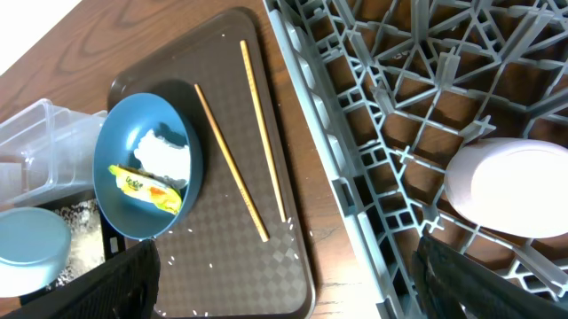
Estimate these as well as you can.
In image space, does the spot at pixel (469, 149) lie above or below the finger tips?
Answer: In the photo, the spot at pixel (469, 149) is above the finger tips.
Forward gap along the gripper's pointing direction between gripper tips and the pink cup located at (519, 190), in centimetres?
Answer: 7.1 cm more.
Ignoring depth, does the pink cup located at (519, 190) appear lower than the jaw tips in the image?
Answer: No.
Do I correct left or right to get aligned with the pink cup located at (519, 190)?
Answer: Right, as far as I can tell.
